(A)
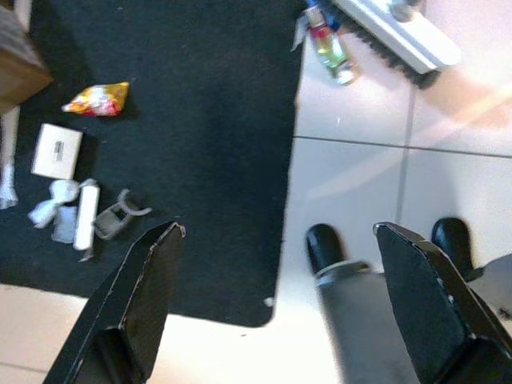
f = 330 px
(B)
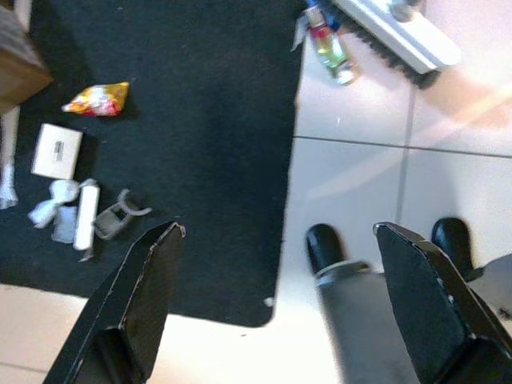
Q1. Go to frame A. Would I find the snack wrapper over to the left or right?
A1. left

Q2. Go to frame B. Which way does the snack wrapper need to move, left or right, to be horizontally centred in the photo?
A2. right

